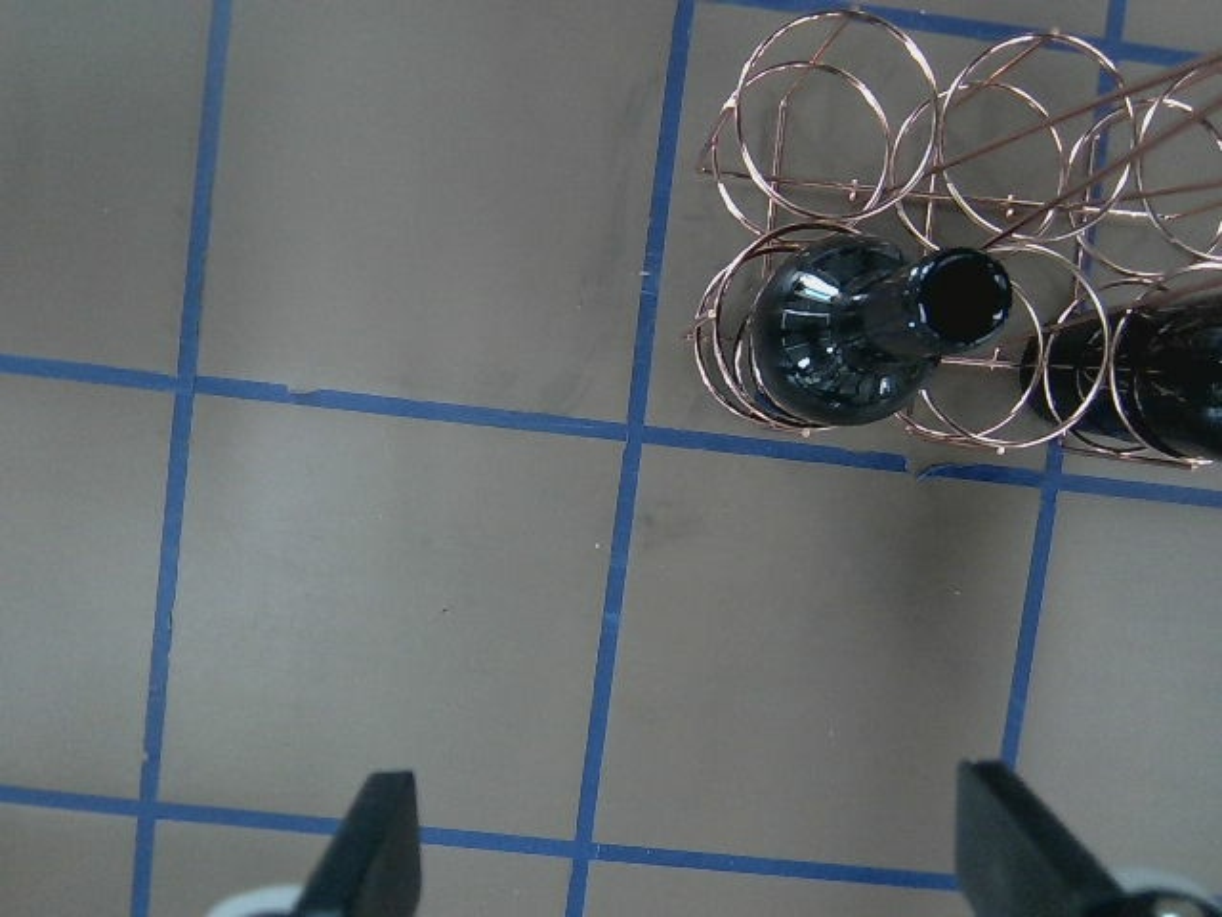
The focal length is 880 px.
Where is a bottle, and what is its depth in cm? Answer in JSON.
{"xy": [854, 323], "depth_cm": 29.0}
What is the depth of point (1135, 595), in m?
0.506
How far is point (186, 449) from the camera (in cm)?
48.0
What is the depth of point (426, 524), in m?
0.488
